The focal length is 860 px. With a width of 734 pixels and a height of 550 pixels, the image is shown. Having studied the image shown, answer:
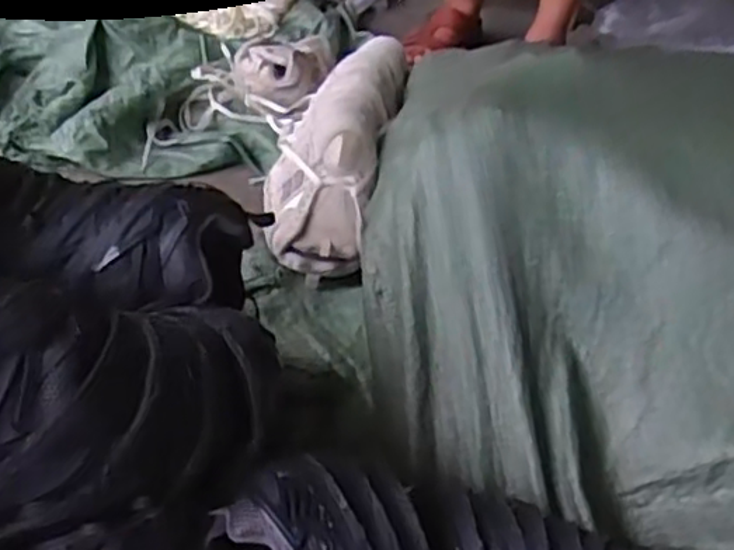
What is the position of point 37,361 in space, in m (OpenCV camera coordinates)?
(-0.211, 0.055, 0.546)

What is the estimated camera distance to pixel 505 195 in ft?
2.974

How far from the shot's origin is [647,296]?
0.912 m

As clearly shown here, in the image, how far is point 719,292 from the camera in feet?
2.931

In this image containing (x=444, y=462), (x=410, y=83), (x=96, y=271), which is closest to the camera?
(x=96, y=271)

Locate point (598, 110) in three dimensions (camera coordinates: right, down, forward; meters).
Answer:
(0.248, -0.177, 0.937)

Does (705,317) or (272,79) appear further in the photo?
(272,79)

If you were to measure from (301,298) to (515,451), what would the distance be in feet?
1.215

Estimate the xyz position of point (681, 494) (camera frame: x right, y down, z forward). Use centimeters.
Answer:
(31.5, 22.0, 88.0)

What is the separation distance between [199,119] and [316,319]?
44.1cm

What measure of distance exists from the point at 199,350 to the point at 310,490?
0.132 metres

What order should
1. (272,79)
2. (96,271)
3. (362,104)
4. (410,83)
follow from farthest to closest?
(272,79) → (410,83) → (362,104) → (96,271)

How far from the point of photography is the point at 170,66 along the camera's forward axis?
4.752 ft

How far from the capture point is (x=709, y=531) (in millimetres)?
843

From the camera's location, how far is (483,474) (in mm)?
862

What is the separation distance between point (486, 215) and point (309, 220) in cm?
26.9

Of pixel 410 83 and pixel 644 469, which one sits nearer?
pixel 644 469

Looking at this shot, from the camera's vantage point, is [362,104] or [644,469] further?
[362,104]

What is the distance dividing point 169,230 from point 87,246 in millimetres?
67

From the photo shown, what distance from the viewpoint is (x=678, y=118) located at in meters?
0.940

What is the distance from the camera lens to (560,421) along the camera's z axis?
882mm

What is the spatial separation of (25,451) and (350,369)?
0.547m

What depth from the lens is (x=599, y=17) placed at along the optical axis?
5.074 feet
